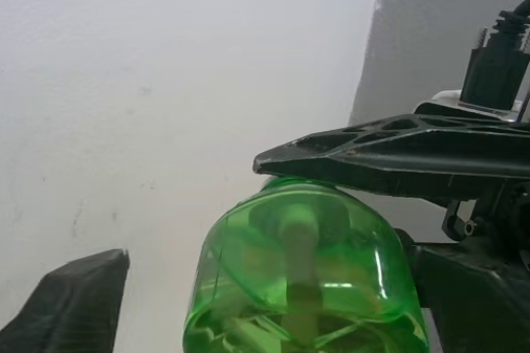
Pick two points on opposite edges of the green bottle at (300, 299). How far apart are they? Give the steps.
Real size: about 4.9 cm
Opposite edges: (196, 277), (424, 327)
Size in pixels = sqrt((424 - 196)^2 + (327 - 277)^2) = 233 px
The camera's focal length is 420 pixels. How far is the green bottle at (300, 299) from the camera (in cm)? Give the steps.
Distance from the camera = focal length * real size / size in pixels = 420 * 4.9 / 233 = 8.8 cm
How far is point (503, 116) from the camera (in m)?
0.140
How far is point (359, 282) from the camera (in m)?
0.084
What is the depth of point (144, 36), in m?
0.251
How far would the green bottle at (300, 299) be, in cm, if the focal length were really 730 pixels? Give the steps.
Distance from the camera = focal length * real size / size in pixels = 730 * 4.9 / 233 = 15.4 cm
